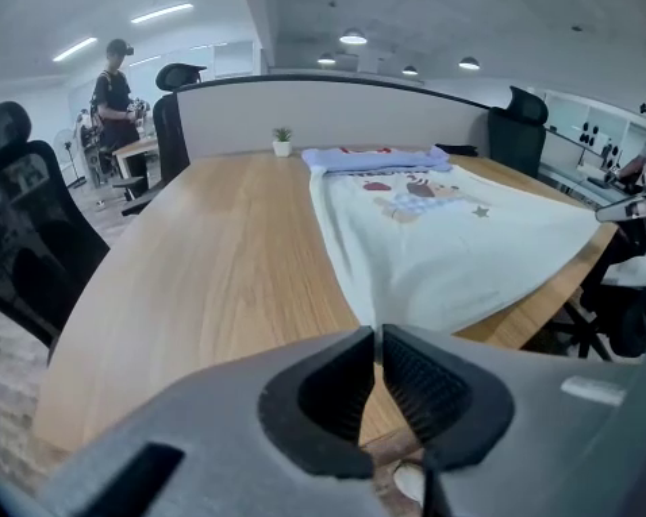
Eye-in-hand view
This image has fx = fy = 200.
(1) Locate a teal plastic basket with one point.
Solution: No teal plastic basket in view
